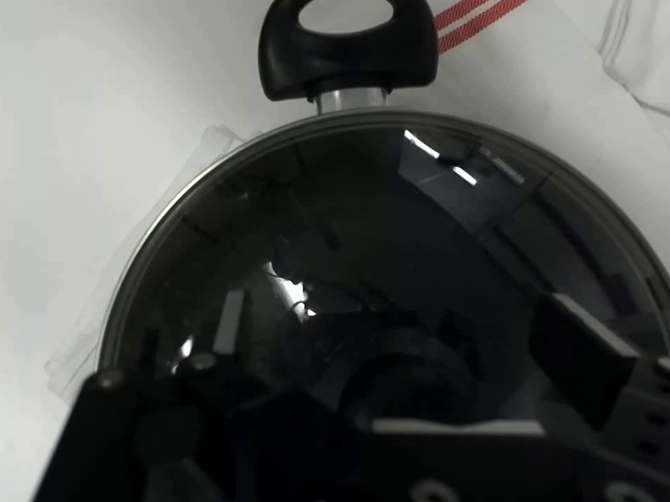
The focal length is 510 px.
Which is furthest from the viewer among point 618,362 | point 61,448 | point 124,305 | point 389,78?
point 389,78

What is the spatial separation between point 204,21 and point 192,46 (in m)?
0.019

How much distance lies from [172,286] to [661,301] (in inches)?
8.10

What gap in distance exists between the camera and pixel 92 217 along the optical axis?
326 millimetres

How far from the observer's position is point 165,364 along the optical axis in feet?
0.752

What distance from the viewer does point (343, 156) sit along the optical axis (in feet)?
0.757

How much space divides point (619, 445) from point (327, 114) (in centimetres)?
17.1

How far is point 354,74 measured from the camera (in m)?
0.230

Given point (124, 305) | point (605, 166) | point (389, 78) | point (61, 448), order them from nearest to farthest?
1. point (61, 448)
2. point (124, 305)
3. point (389, 78)
4. point (605, 166)

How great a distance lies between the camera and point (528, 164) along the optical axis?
0.223 m

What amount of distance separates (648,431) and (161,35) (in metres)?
0.348

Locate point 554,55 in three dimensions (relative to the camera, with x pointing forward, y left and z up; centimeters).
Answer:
(34.5, -14.1, 12.7)

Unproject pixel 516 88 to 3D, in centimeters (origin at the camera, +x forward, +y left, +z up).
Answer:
(34.2, -11.7, 10.5)

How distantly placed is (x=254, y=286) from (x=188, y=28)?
0.210 metres

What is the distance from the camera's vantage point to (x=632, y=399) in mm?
103

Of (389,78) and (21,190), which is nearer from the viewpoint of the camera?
(389,78)

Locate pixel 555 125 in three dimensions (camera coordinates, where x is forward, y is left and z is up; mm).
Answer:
(340, -140, 81)

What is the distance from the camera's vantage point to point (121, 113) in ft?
1.092

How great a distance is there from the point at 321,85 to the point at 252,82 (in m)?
0.123

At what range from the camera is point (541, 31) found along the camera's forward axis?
346 millimetres

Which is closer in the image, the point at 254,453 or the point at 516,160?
the point at 254,453

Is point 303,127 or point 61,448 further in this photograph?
point 303,127

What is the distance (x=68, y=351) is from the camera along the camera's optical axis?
0.317 m
